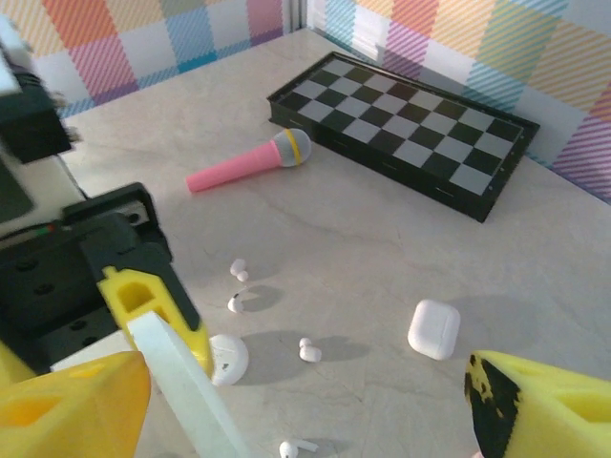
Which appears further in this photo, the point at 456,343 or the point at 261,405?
the point at 456,343

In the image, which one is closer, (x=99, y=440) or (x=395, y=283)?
(x=99, y=440)

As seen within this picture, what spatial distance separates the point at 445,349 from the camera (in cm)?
35.8

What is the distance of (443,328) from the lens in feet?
1.21

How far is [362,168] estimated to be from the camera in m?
0.54

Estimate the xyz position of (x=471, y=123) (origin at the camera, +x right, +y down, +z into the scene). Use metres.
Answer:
(0.243, -0.152, 0.532)

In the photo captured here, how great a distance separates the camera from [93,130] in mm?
602

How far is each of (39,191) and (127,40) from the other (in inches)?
25.54

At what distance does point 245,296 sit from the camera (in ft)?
1.37

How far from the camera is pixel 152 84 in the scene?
740mm

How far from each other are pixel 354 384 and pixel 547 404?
0.32 metres

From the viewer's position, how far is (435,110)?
55.2cm

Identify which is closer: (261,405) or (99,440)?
(99,440)

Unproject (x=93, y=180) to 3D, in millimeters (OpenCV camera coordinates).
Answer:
(-296, -71, 531)

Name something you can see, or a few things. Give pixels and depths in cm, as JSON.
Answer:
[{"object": "chessboard", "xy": [406, 134], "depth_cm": 52.0}, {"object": "round white shell", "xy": [227, 358], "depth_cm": 35.4}, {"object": "pink toy microphone", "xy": [250, 164], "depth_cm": 50.9}, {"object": "closed white case", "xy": [434, 329], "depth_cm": 36.8}]

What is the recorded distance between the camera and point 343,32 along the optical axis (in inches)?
29.94

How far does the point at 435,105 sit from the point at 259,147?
0.27 meters

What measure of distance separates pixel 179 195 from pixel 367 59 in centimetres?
47.6
